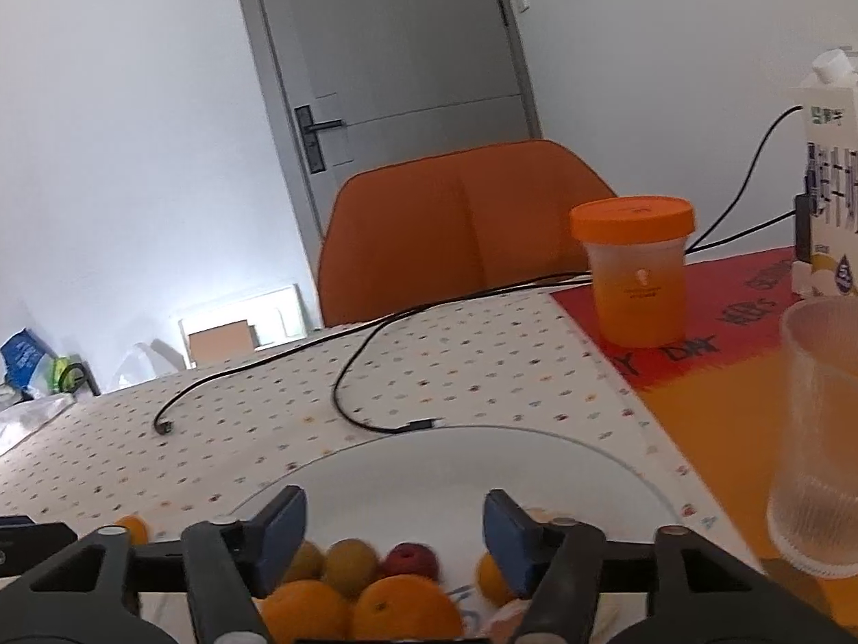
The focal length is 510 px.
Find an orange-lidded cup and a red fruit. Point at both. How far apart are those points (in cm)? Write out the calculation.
Orange-lidded cup: at (634, 239), depth: about 32.7 cm
Red fruit: at (410, 558), depth: about 20.2 cm
Offset in the image plane: about 23.9 cm
Depth offset = 32.7 - 20.2 = 12.5 cm
Straight-line distance = sqrt(offset in the image plane^2 + depth offset^2) = sqrt(23.9^2 + 12.5^2) = 27.0 cm
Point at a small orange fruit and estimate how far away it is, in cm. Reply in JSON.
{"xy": [398, 607], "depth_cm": 16.0}
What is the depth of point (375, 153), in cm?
158.7
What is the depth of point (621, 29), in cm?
86.4
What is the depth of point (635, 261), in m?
0.34
